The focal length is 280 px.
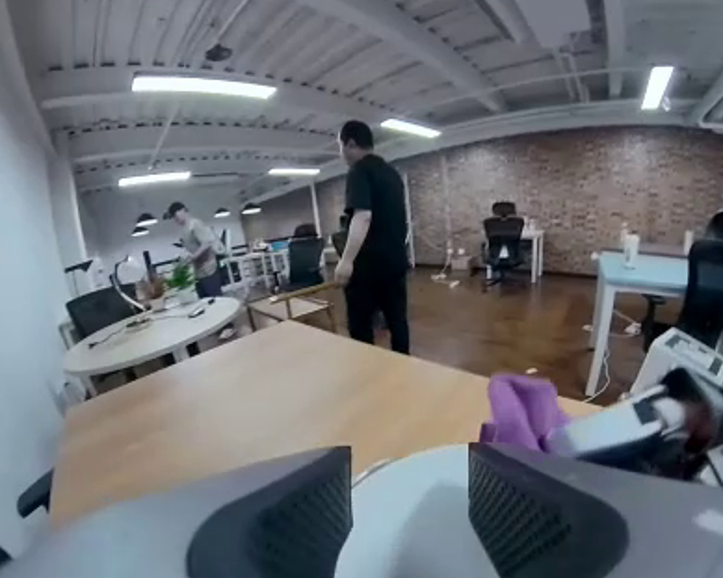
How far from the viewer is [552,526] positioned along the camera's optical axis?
0.157ft

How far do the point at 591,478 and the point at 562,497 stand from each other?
10 mm

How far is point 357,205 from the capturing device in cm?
156.5

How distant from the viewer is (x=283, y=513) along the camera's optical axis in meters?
0.059

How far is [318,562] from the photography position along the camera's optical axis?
69 mm

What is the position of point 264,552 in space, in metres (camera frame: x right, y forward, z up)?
(-0.025, 0.050, -0.064)

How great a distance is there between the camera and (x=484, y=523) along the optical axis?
0.264 feet

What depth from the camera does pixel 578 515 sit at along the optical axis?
0.137ft

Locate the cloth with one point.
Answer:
(525, 406)

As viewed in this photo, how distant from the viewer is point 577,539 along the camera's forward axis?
0.130 feet

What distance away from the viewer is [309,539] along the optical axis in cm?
6.7

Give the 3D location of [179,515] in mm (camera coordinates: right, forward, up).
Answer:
(-43, 46, -51)
